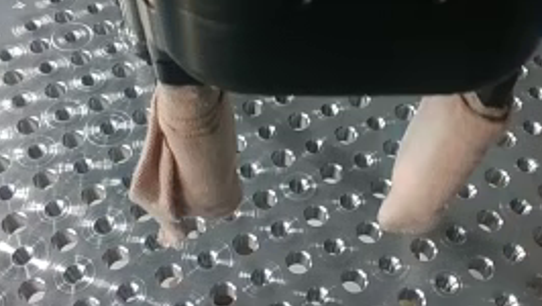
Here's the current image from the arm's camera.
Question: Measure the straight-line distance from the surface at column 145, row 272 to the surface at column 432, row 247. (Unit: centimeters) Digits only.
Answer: 10.1

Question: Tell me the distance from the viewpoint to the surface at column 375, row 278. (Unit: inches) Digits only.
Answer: 8.4

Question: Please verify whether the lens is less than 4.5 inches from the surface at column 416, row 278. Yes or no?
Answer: No.

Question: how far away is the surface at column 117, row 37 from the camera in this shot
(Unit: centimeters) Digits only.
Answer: 28.1

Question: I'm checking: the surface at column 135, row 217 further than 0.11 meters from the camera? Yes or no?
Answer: Yes.

